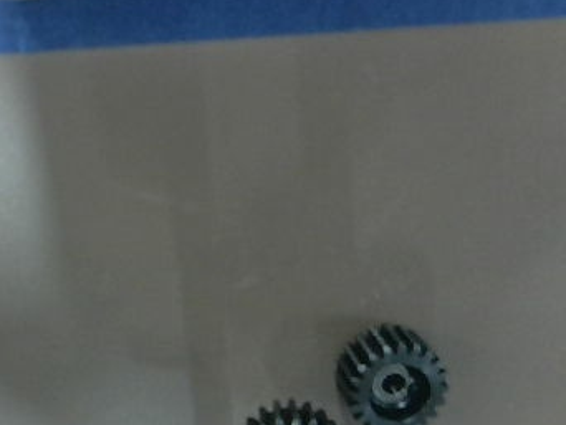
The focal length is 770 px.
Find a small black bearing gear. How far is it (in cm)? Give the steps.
Position in the image: (388, 372)
Edge pixels: (358, 339), (424, 422)
Size in the image = √((424 − 358)² + (422 − 339)²) = 106 px
Real size ≈ 2.1 cm
Depth = focal length × real size / size in the image = 770 × 2.1 / 106 = 15.3 cm
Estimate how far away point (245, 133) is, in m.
0.147
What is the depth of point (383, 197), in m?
0.155
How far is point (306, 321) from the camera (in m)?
0.160
